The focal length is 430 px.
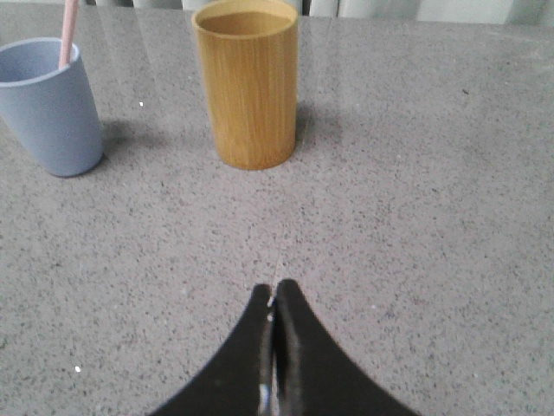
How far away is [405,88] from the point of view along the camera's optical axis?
486 mm

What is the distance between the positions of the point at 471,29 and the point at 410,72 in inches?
6.00

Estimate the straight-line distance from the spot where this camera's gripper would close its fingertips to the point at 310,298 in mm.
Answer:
184

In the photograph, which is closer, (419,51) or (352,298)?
(352,298)

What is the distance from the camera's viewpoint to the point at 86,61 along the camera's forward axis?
54.8cm

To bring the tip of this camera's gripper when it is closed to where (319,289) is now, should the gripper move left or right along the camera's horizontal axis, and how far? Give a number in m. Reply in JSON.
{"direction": "right", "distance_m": 0.029}

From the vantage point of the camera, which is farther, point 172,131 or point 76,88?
point 172,131

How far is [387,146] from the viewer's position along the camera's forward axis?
41.3 cm

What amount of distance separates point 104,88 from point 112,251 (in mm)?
252

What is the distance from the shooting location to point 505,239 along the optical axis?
0.33 m

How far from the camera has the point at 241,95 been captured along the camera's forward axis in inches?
13.04

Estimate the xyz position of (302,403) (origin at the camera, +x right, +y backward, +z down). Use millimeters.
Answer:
(4, -63, 30)

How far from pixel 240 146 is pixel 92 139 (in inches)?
5.23

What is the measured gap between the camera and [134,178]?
15.26 inches

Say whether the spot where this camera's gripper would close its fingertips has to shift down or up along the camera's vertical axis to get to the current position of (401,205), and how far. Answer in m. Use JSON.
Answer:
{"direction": "up", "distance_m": 0.025}

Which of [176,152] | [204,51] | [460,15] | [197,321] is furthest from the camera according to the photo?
[460,15]

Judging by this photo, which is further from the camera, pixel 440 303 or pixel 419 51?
pixel 419 51

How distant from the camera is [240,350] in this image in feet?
0.26

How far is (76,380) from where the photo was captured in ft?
0.85

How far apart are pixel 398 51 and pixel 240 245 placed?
364mm

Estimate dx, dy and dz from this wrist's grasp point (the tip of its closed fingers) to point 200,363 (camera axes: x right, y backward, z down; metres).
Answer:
(-0.049, -0.148, 0.070)

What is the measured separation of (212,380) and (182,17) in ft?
2.14

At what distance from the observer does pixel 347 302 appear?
292 millimetres

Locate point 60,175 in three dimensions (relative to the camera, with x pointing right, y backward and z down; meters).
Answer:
(-0.194, -0.388, -0.020)

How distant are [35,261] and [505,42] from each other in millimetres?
591

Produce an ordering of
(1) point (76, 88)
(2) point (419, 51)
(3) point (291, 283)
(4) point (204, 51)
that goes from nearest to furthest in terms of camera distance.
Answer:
(3) point (291, 283) → (4) point (204, 51) → (1) point (76, 88) → (2) point (419, 51)

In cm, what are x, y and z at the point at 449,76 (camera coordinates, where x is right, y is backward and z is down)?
(20.5, -50.2, -14.1)
